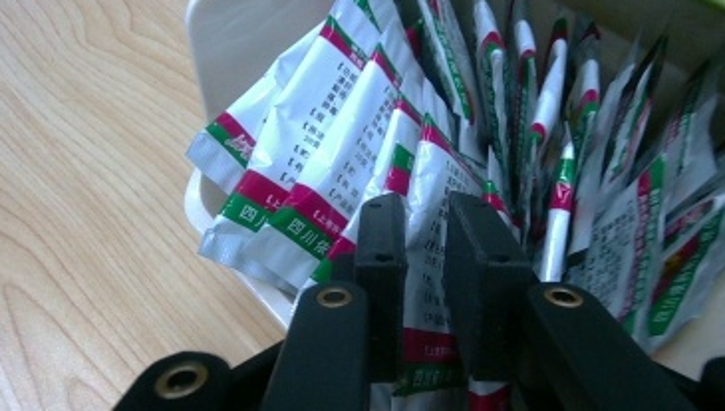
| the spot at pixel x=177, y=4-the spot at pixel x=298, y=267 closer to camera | the spot at pixel x=298, y=267 |
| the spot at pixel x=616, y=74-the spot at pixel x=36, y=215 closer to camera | the spot at pixel x=616, y=74 |
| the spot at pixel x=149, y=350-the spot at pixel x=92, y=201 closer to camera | the spot at pixel x=149, y=350 |
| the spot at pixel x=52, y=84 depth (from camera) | 9.3 in |
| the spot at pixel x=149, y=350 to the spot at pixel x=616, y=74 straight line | 7.3 in |
